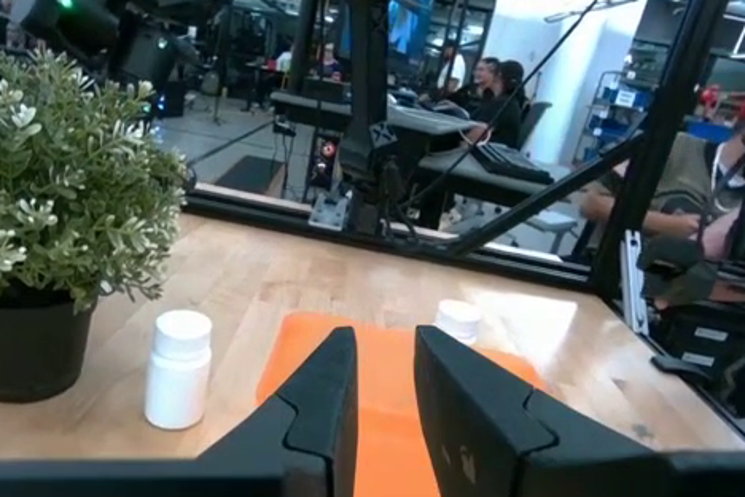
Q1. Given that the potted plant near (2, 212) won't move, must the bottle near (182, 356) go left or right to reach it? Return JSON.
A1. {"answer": "left"}

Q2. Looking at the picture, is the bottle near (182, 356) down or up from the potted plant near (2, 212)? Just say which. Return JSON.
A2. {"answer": "down"}

